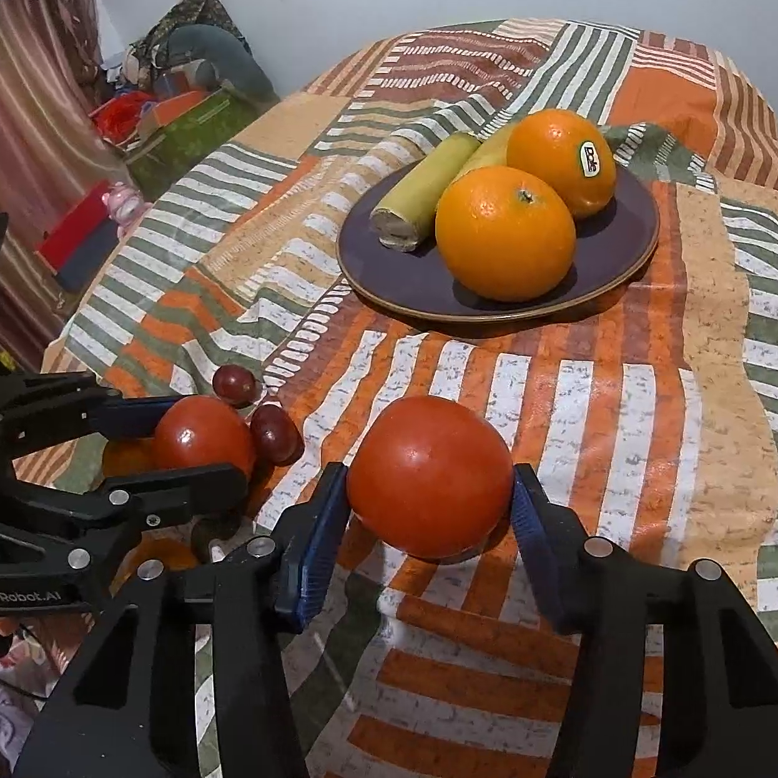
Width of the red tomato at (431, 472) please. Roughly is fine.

About 4 centimetres across.

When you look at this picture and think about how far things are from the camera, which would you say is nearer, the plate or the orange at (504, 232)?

The orange is nearer the lens.

